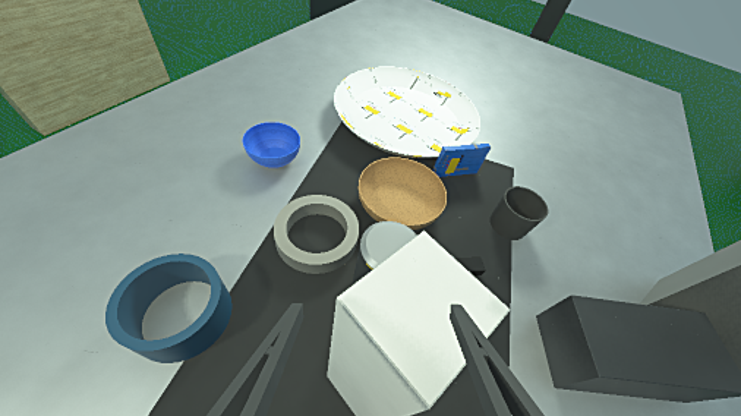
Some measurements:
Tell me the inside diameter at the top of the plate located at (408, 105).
268 mm.
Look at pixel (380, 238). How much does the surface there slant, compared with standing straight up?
90 deg.
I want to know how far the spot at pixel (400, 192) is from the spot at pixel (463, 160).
117 mm.
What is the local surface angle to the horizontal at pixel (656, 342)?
0 deg.
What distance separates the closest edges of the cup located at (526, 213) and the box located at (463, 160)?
77 mm.
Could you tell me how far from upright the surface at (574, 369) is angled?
0 deg.
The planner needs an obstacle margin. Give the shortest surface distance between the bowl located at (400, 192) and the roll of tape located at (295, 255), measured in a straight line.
16 mm.
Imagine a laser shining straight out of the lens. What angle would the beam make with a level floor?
51 deg.
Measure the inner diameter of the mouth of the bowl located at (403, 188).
123 mm.
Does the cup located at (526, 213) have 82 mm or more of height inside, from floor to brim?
Nope.
